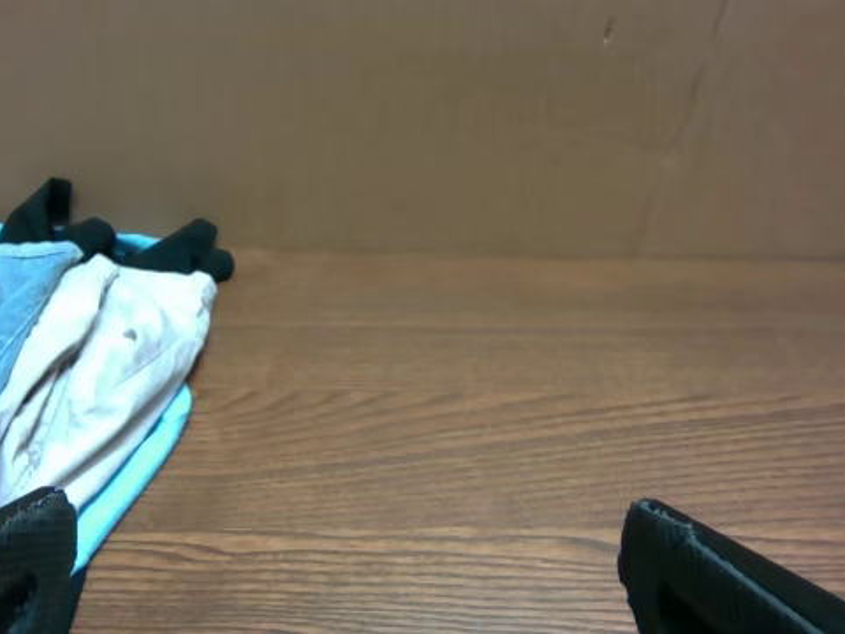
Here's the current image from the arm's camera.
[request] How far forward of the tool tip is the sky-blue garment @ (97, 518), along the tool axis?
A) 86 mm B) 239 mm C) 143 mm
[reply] C) 143 mm
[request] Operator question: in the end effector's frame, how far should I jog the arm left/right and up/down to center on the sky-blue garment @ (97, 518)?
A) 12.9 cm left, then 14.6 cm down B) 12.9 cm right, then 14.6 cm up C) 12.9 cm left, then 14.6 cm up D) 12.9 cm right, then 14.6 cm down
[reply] A) 12.9 cm left, then 14.6 cm down
